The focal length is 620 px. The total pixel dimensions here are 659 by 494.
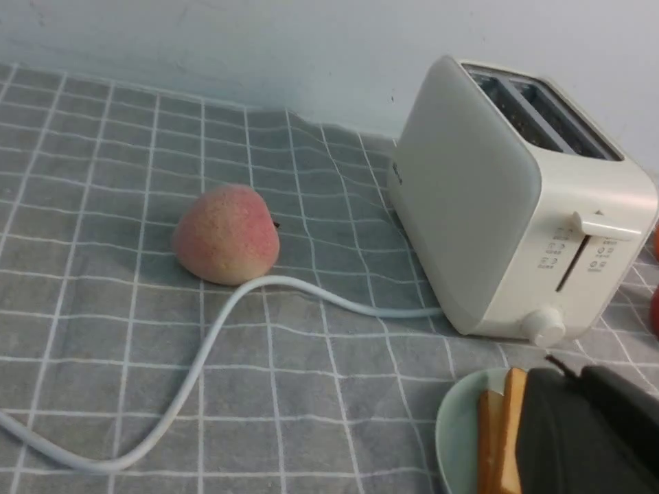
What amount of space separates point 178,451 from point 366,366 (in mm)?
154

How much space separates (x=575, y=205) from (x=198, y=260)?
263 millimetres

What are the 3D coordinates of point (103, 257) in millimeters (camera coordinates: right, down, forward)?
(-163, 8, 450)

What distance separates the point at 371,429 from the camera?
0.407 meters

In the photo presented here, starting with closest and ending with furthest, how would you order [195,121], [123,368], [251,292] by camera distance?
[123,368], [251,292], [195,121]

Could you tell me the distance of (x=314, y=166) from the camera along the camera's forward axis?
0.660 metres

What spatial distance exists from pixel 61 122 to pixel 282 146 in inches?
8.70

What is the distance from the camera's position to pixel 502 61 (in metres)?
0.753

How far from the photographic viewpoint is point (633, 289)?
0.636 metres

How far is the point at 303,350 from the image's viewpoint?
446 millimetres

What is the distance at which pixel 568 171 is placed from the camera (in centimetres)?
42.4

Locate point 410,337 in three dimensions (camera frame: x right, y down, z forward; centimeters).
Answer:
(6.4, 7.2, 48.7)

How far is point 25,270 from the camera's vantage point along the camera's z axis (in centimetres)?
41.4

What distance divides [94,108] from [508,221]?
40.9 cm

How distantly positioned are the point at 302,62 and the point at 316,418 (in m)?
0.448

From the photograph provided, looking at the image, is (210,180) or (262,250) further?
(210,180)

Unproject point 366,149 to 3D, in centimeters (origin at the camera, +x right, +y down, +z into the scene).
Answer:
(4.3, -11.6, 73.4)

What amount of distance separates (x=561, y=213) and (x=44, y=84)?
19.33 inches

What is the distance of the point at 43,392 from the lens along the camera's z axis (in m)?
0.351

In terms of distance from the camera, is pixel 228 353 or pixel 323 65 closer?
pixel 228 353

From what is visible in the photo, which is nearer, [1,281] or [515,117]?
[1,281]

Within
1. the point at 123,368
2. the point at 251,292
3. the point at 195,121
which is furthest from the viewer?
the point at 195,121

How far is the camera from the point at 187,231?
0.438 metres
